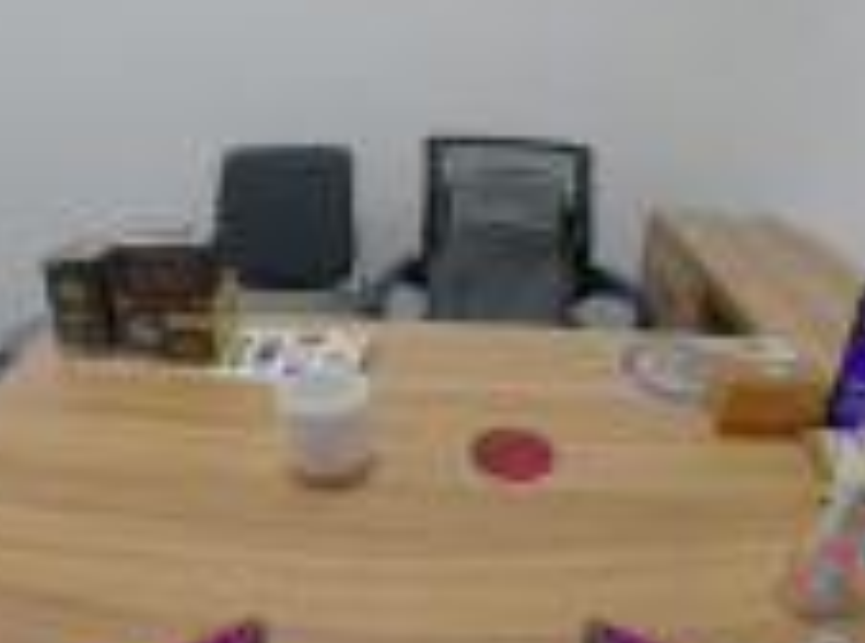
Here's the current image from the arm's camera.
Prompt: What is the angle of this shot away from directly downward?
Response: 65°

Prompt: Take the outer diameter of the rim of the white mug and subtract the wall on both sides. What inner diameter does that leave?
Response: 85 millimetres

